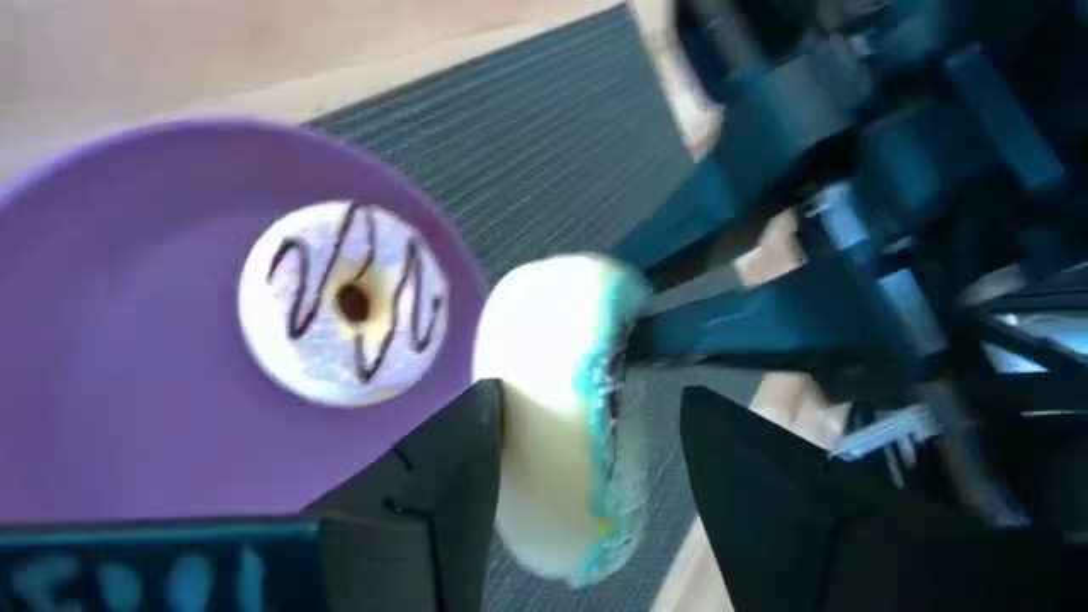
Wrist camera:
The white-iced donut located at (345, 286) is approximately 3.2 inches in width.
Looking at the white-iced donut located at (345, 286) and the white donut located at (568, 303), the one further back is the white-iced donut.
